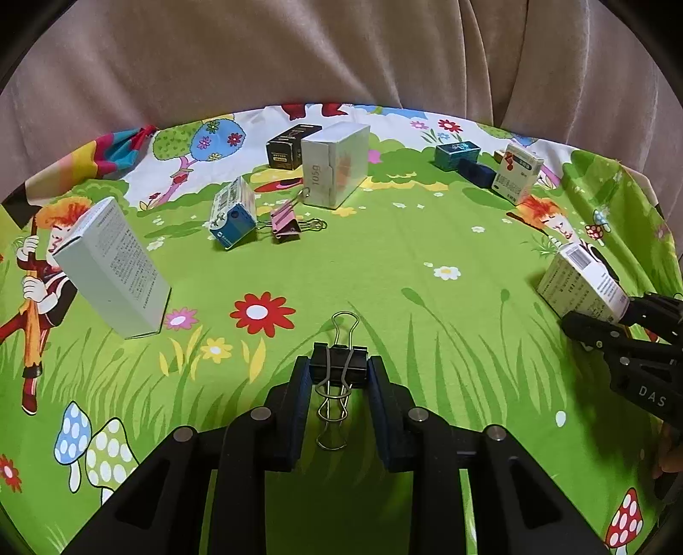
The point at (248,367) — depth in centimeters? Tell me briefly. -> Depth: 13.0 cm.
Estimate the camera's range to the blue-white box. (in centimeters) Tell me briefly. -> About 17.5 cm.
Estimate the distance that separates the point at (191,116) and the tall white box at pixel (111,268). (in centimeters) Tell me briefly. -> Somewhere around 38.9 cm.
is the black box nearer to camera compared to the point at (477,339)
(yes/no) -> No.
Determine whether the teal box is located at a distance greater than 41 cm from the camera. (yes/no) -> No.
